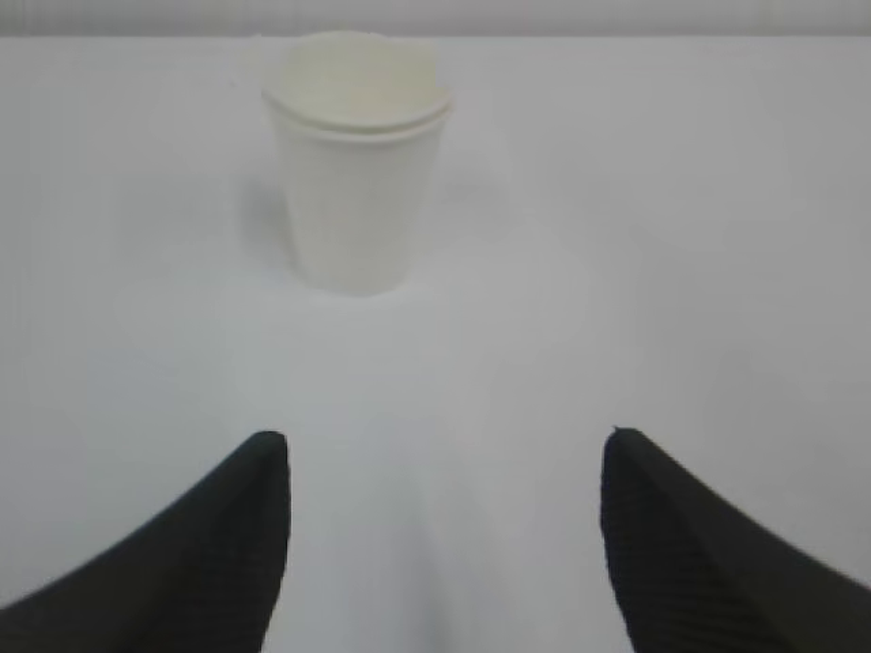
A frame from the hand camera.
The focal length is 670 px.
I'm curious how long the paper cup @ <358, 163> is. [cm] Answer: 10.6cm
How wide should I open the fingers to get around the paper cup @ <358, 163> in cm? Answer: 6.2cm
